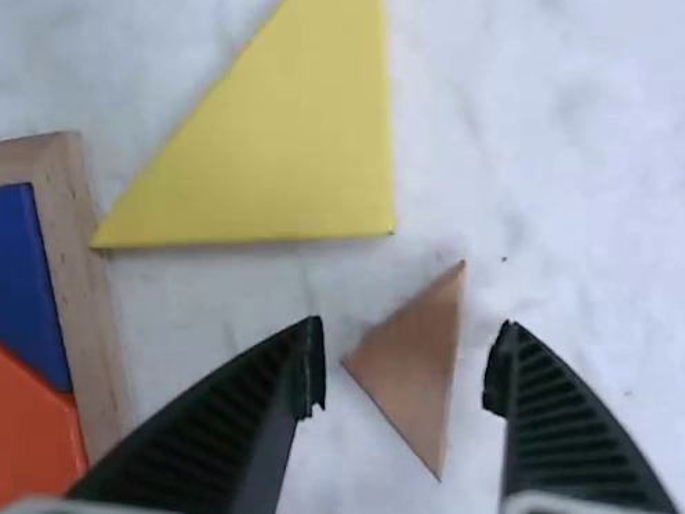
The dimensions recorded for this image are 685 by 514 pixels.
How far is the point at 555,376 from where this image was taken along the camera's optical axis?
0.349 feet

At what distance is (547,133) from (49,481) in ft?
0.45

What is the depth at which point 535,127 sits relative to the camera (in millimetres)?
129

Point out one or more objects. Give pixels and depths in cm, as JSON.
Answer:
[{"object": "yellow triangle", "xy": [294, 137], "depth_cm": 13.1}, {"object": "small tan triangle", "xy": [415, 365], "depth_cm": 13.4}]

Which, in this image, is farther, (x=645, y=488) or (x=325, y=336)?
(x=325, y=336)

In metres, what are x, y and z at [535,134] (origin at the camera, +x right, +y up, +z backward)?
(0.040, 0.025, -0.129)

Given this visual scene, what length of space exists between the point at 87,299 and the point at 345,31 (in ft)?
0.27

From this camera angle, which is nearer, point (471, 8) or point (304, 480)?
point (471, 8)

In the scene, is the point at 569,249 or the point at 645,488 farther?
the point at 569,249

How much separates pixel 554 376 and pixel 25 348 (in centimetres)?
11.6

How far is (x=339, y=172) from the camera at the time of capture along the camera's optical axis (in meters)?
0.13

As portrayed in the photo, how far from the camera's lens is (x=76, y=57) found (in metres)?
0.14

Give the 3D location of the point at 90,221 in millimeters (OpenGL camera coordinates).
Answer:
(-57, 8, -142)

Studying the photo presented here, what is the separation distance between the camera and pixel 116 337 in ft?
0.48

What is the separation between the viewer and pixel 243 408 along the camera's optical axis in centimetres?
10.0

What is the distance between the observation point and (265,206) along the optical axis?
5.29 inches

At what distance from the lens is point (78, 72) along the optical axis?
141mm
